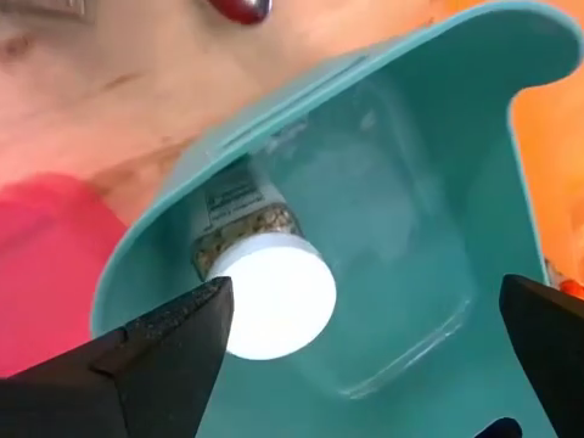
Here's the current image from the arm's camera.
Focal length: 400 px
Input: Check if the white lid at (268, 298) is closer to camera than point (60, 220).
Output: Yes
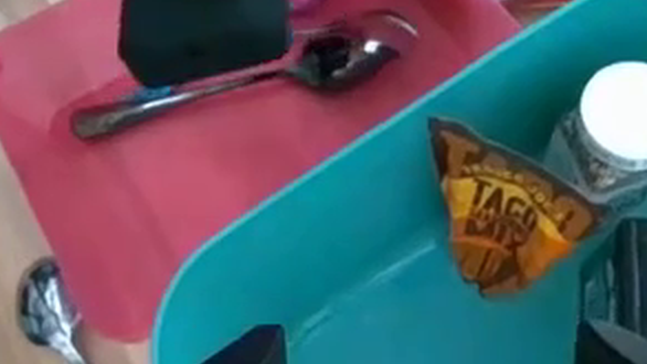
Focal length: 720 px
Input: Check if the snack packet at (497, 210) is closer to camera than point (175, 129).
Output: Yes
